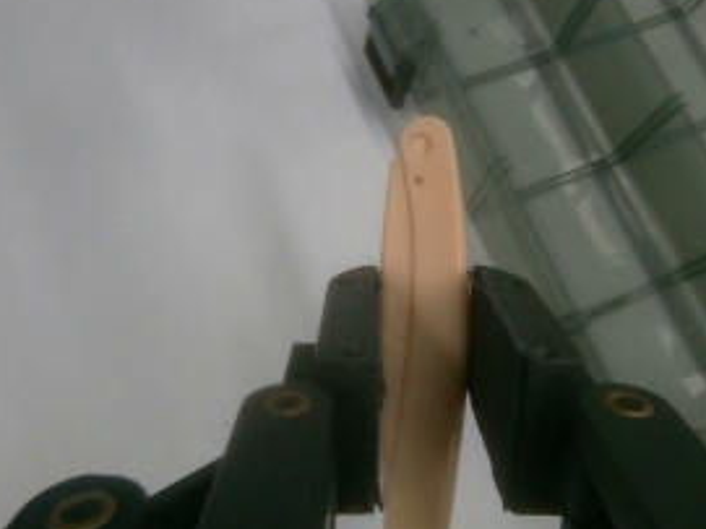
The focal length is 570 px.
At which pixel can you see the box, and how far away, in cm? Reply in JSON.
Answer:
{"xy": [657, 196], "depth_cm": 19.6}

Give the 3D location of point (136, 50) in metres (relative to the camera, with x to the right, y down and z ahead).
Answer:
(-0.079, -0.078, 0.211)

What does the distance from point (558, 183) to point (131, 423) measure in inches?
6.50

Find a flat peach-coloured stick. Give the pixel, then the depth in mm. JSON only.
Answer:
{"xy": [420, 222], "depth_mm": 83}

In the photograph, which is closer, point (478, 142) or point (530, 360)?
point (530, 360)

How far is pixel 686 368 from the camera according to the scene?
186mm

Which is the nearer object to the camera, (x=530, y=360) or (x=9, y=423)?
(x=530, y=360)

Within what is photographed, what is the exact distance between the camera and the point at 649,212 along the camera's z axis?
0.200 metres

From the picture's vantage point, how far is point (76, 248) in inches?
7.49

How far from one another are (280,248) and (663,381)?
13.6cm

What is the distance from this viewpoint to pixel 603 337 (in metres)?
0.188

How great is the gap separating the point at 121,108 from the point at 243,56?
48mm

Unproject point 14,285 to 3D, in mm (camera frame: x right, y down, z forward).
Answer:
(-109, 7, 186)

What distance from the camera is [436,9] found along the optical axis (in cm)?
22.0

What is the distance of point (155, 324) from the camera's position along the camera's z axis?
18.5cm

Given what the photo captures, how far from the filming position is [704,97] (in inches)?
8.55

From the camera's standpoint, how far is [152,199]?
196mm

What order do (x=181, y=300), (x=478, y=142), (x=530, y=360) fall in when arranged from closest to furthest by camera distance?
(x=530, y=360), (x=478, y=142), (x=181, y=300)

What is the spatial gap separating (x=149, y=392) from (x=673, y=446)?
6.15 inches
